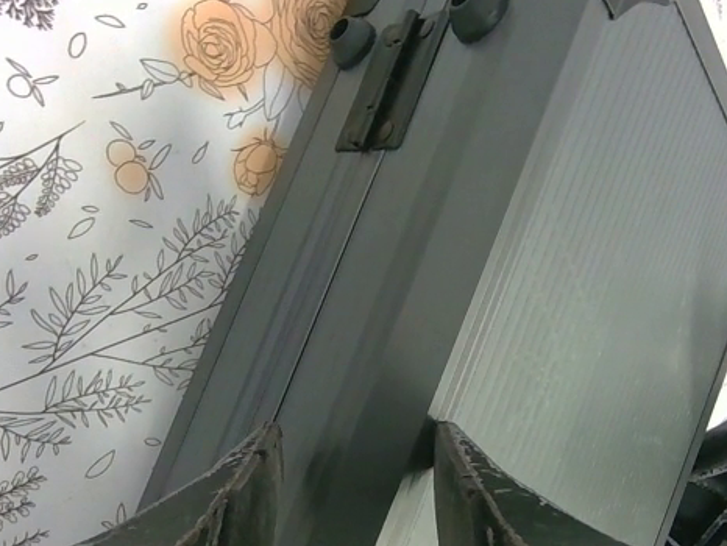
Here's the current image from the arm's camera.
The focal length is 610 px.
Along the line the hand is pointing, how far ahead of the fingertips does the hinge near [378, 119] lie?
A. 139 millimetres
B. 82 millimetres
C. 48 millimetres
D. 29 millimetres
B
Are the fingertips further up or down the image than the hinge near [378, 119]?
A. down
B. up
A
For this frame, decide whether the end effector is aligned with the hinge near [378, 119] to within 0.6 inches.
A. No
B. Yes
A
